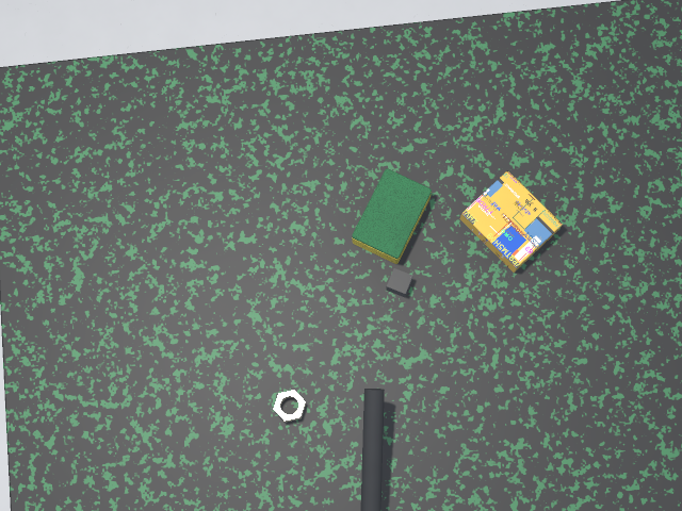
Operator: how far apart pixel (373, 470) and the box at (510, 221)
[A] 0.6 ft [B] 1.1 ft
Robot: [B]
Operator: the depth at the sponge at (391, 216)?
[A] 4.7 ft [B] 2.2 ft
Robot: [A]
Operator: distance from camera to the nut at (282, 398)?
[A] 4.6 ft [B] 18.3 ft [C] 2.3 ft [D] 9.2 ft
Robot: [A]
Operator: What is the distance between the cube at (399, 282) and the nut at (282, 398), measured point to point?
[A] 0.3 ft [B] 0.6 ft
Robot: [B]
